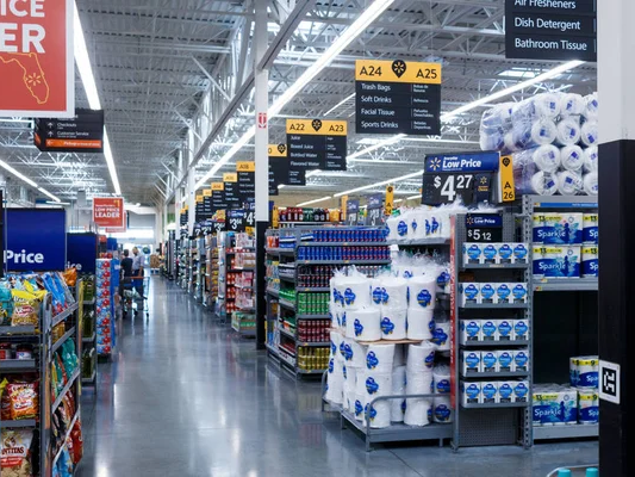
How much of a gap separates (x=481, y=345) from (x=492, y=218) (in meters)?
1.07

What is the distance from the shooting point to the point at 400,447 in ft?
20.6

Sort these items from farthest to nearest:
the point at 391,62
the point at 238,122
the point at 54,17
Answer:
the point at 238,122 → the point at 391,62 → the point at 54,17

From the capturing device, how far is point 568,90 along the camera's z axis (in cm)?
2009

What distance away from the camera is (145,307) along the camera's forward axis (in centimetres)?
2003

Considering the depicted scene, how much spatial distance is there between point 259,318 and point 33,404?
821 cm

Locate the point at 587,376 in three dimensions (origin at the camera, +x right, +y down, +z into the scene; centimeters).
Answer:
(235, 119, 630)

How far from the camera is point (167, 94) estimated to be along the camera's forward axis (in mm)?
21619

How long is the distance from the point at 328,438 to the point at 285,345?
3859 mm

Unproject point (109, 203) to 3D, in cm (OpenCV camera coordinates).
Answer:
(-815, -137, 2862)

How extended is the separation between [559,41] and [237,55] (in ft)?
29.8

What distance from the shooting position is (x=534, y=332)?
6.68m

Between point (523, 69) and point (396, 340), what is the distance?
43.7ft

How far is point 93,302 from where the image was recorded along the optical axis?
8.62 m

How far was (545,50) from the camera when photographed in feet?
25.0

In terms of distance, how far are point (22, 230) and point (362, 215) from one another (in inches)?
420

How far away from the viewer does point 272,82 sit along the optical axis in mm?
20095

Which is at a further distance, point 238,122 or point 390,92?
point 238,122

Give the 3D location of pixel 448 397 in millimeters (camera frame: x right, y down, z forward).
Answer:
(1128, 1369, 6264)

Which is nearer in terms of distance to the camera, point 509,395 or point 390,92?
point 509,395

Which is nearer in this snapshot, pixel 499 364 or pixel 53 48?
pixel 53 48

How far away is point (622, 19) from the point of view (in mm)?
2998

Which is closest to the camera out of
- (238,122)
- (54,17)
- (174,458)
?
(54,17)
